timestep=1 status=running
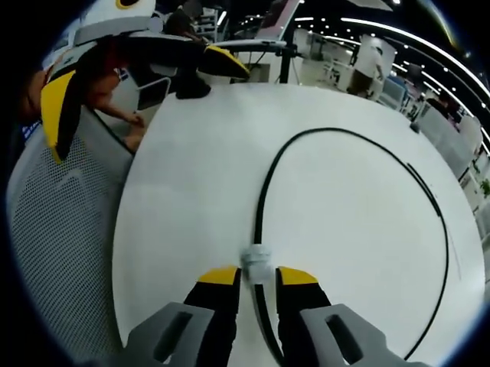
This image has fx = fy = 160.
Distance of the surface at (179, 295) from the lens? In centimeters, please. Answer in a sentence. Its depth is about 10.9 cm.
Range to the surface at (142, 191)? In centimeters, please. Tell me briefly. About 17.0 cm.
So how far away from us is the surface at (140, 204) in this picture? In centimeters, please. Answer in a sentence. I'd say 16.0 cm.
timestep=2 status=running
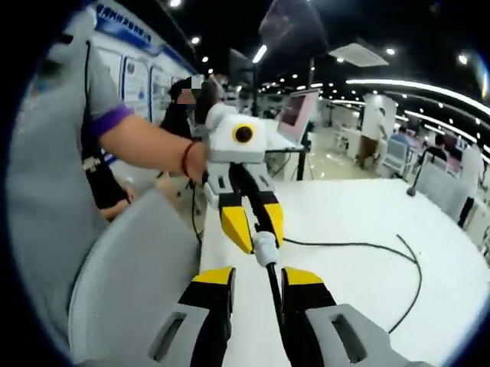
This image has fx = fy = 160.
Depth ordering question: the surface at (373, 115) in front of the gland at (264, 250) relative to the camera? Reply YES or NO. NO.
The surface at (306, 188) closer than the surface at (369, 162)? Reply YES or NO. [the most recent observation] YES.
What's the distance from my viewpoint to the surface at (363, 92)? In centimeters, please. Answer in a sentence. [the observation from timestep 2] I'd say 391.9 cm.
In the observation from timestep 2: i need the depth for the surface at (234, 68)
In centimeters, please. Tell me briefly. Maybe 106.0 cm.
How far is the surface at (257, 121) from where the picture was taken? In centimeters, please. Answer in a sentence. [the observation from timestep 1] That's 27.2 cm.
